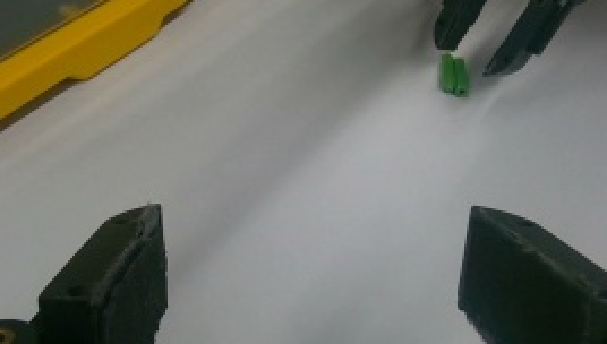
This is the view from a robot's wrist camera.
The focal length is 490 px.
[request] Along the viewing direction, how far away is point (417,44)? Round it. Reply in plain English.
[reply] Point (417,44) sits 11 inches from the camera.
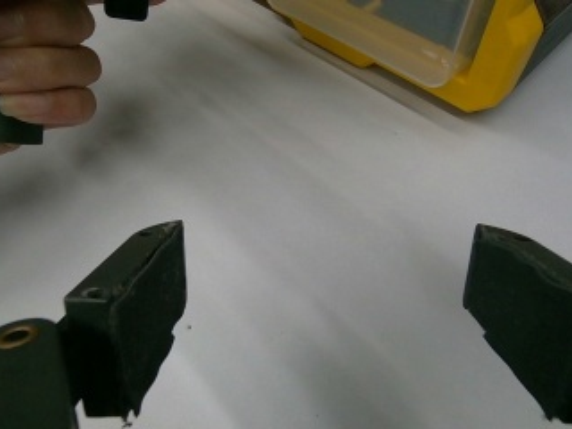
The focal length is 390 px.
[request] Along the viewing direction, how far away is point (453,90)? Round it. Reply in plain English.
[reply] Point (453,90) sits 7 inches from the camera.
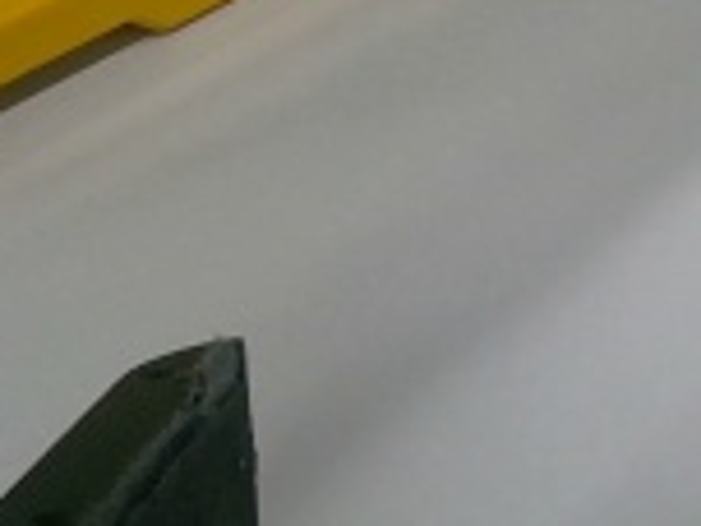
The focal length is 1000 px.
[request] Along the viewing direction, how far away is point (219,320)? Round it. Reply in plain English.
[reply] Point (219,320) sits 8 inches from the camera.
